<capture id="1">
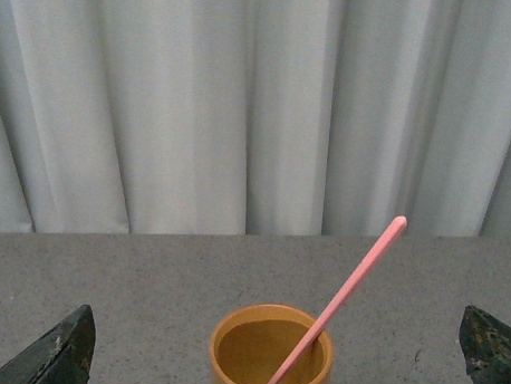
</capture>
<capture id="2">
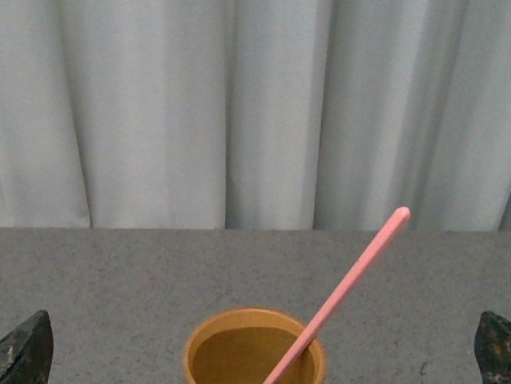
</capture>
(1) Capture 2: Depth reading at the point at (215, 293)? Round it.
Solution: 0.54 m
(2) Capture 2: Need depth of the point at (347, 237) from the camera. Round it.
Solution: 0.64 m
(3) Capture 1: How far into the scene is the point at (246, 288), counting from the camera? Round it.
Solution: 0.53 m
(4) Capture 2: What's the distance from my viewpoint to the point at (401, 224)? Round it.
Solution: 0.26 m
